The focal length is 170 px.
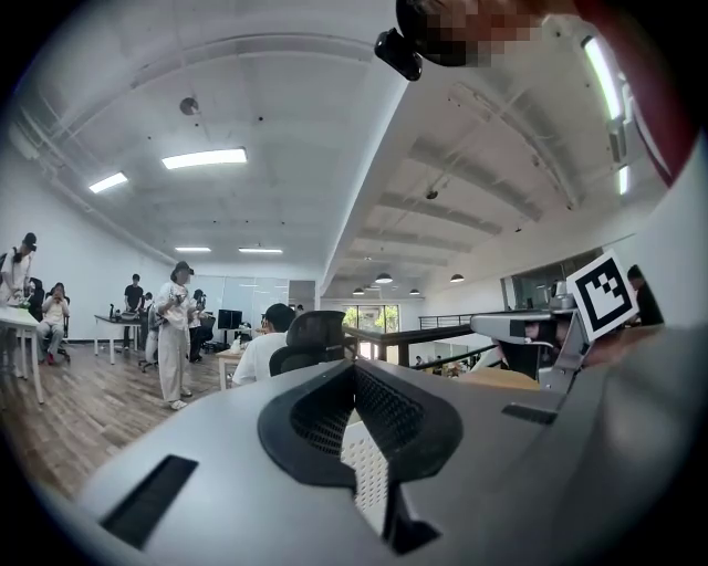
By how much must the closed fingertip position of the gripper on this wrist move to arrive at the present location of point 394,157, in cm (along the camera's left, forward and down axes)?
(-28.1, 85.8, -87.3)

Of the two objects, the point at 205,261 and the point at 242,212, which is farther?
the point at 205,261

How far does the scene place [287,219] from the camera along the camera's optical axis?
4.204m

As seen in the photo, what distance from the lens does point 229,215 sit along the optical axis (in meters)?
3.693

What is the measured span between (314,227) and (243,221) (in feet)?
6.684

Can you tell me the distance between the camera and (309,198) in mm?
3472

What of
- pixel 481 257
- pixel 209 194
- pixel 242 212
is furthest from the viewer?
pixel 481 257

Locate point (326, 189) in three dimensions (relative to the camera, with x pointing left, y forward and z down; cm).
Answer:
(51.4, 323.2, -186.0)

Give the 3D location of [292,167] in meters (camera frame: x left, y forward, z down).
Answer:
(1.056, 2.587, -1.995)

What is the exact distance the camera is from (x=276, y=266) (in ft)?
17.120

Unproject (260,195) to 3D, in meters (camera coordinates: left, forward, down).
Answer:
(1.993, 3.181, -1.831)

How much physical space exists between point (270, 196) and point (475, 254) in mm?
7016

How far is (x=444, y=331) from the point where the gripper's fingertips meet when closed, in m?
1.225

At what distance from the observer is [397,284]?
24.210 ft

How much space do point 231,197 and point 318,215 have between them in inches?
83.59

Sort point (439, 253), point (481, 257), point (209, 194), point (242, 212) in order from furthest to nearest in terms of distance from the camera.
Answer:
point (439, 253), point (481, 257), point (242, 212), point (209, 194)

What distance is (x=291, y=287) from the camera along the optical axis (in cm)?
523.1

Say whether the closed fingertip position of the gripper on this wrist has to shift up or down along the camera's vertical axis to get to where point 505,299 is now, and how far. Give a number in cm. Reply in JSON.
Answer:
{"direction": "down", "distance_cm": 65.9}

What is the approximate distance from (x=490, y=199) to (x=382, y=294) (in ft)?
17.310

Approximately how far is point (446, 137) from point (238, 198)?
166.80 inches

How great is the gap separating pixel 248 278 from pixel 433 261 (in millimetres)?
7002

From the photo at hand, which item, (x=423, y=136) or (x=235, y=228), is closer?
(x=423, y=136)

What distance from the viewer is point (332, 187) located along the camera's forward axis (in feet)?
10.448

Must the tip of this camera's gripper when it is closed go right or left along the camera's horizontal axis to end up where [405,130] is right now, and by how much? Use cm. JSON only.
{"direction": "right", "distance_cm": 30.7}

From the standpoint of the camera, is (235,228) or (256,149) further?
(235,228)

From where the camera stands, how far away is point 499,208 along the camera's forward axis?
3.578 m

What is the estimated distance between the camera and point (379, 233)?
5.094m
